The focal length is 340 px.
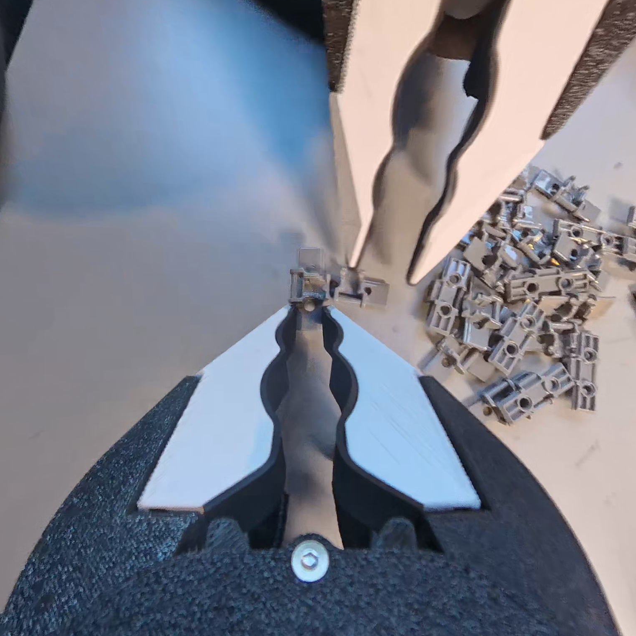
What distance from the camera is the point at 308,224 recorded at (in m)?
0.17

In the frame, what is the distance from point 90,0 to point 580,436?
0.33m

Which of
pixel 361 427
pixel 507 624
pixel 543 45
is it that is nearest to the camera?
pixel 507 624

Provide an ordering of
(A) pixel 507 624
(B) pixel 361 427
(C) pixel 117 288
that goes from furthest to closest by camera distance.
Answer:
(C) pixel 117 288
(B) pixel 361 427
(A) pixel 507 624

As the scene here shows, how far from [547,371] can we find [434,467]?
4.68 inches

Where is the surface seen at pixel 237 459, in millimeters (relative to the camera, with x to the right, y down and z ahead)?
(-17, 30, 69)

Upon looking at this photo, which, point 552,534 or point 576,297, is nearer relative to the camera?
point 552,534

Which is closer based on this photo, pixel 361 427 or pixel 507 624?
pixel 507 624

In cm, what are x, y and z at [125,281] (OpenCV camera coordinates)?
(-8.8, -1.6, 15.4)

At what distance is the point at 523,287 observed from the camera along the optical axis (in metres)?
0.16

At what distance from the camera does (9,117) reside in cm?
16.6

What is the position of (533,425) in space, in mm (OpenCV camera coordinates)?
(102, 52, 158)

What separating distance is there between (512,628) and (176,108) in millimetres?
219

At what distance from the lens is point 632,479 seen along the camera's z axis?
157mm

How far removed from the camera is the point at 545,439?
15.7 cm

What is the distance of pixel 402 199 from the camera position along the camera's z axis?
177 millimetres

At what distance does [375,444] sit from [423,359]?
95mm

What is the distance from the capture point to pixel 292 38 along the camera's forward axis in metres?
0.19

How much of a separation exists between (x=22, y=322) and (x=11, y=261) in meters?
0.03

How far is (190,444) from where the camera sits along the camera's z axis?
0.07 m

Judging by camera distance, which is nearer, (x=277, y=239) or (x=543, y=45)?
(x=543, y=45)

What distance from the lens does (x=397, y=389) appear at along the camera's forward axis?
90 millimetres

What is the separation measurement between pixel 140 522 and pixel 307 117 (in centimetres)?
18.8
